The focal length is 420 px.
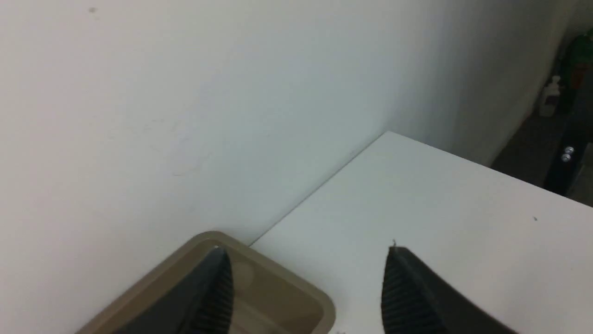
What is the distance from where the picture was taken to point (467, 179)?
2.662 ft

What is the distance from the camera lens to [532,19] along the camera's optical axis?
1294 millimetres

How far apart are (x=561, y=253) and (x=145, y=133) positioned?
628mm

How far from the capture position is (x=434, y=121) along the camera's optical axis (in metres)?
1.038

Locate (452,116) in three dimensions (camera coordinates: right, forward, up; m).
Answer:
(0.415, 1.126, 0.148)

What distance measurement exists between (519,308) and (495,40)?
794 millimetres

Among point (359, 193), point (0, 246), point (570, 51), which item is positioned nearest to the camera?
point (0, 246)

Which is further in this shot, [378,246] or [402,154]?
[402,154]

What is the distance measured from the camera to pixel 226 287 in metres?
0.108

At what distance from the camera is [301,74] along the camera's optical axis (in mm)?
570

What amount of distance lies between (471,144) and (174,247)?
1.107 meters

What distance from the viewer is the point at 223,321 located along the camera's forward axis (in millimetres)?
106

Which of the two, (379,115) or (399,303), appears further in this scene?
(379,115)

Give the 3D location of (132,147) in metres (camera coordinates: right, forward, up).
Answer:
(-0.165, 0.418, 0.025)

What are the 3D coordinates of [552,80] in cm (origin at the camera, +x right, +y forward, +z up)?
(121.1, 199.7, 43.6)

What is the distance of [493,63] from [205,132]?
0.998 m

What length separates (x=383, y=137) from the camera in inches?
35.69

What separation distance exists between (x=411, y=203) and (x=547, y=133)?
1.727 m

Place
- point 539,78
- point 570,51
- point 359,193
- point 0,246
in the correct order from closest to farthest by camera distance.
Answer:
point 0,246 < point 359,193 < point 539,78 < point 570,51

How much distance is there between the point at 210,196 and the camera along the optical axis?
0.542 meters

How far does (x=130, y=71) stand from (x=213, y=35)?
9.5 cm

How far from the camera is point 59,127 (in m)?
0.356
